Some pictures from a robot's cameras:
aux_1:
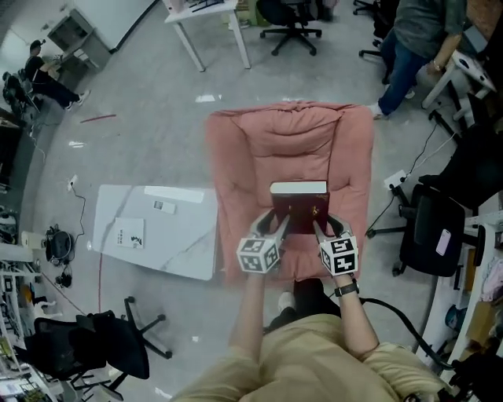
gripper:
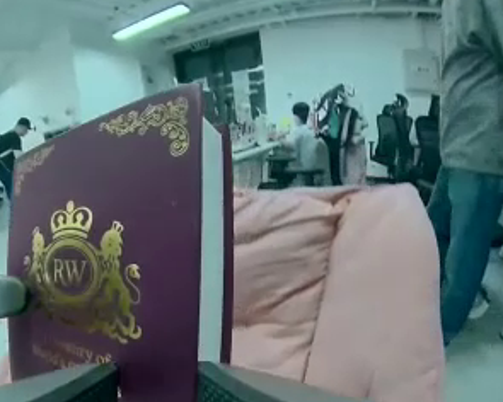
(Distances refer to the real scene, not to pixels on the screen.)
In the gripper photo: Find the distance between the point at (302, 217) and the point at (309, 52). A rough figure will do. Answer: 4.6 metres
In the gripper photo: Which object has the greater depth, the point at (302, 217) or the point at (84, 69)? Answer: The point at (84, 69)
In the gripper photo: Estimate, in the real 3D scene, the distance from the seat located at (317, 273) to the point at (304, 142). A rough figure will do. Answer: 1.6 metres
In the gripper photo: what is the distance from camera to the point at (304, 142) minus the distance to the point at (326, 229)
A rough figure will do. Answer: 1.5 metres
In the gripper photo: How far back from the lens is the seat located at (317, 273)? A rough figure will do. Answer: 0.4 metres
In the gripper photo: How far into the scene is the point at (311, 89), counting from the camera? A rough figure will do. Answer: 4.4 metres
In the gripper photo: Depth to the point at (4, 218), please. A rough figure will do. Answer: 2.6 metres
